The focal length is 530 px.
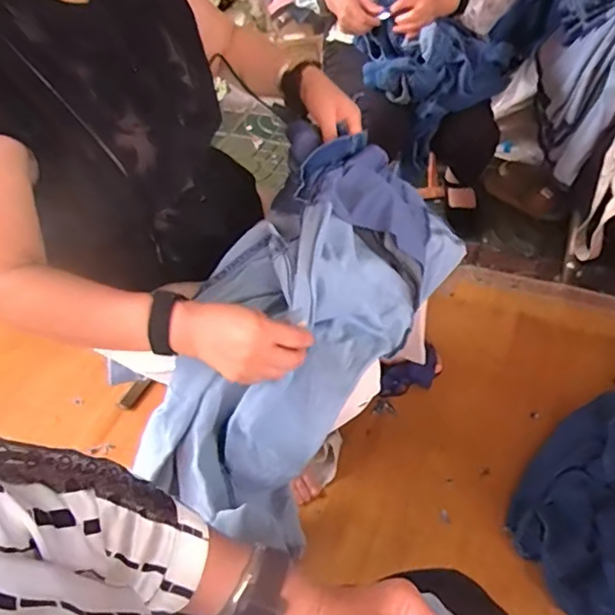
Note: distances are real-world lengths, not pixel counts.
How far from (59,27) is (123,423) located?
82.7cm

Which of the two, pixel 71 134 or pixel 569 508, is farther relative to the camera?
pixel 569 508

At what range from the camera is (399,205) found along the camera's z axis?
755 millimetres

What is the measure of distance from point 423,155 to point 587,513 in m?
0.76

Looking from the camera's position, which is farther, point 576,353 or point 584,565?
point 576,353

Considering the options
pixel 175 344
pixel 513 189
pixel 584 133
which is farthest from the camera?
pixel 513 189

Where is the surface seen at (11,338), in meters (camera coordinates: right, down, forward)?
(-0.746, 0.078, 1.335)

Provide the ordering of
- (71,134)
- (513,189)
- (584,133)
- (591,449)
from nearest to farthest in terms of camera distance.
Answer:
(71,134) → (591,449) → (584,133) → (513,189)

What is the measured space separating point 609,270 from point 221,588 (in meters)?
1.28

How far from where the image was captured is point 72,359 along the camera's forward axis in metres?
1.22

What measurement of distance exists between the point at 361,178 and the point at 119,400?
0.77 metres

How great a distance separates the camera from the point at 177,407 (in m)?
0.67

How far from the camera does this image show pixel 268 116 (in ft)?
6.51

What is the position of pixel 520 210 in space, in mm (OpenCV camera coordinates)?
(579, -263, 1441)

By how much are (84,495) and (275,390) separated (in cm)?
27.9

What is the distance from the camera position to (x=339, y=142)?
77.7 cm

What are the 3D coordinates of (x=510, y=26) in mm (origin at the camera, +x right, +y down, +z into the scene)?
(560, -778, 1463)

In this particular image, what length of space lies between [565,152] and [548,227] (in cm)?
28.2

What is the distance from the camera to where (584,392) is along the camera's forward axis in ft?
3.43

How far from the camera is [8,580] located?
251mm

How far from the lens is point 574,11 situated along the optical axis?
1.07 m

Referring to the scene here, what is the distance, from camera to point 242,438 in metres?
0.68

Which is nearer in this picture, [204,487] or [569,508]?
[204,487]
